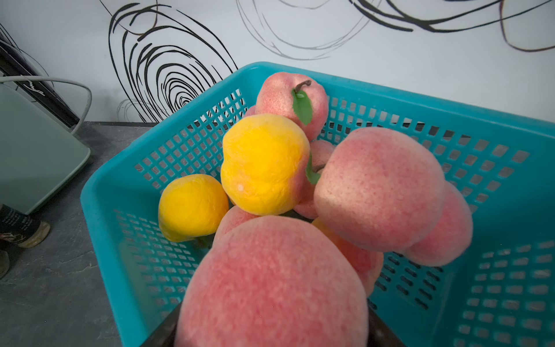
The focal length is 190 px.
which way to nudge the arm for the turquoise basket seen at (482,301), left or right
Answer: right
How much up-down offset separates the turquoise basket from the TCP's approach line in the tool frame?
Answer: down 5.5 cm
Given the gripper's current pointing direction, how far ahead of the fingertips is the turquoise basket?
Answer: 2.6 cm
